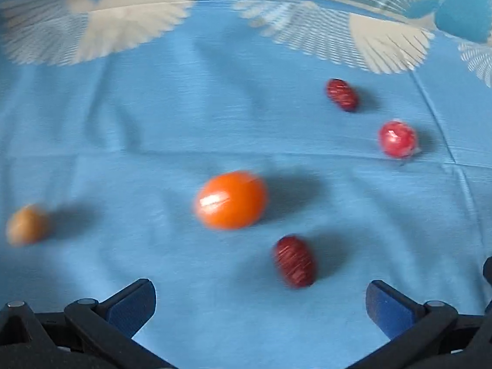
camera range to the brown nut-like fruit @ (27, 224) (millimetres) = 171
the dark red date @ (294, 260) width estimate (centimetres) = 2.1
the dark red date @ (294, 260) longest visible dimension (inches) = 1.2
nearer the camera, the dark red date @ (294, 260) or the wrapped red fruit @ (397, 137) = dark red date
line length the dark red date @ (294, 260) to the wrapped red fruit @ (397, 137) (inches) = 5.1
